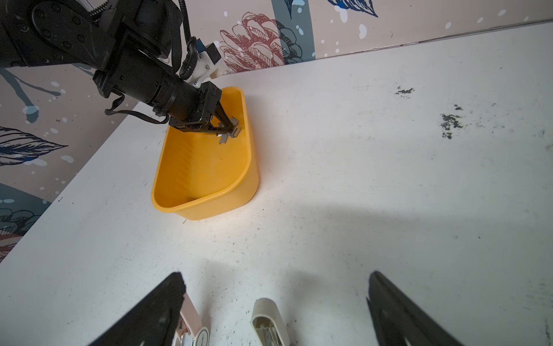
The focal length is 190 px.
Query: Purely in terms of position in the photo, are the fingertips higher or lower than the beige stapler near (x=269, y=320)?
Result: higher
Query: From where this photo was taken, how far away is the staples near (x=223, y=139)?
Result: 16.0 inches
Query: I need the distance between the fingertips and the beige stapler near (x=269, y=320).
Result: 3.9 inches
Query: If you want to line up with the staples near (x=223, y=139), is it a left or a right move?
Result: left
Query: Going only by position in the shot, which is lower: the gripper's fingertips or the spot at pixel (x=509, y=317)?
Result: the spot at pixel (x=509, y=317)
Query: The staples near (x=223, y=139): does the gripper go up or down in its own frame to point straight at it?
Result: down
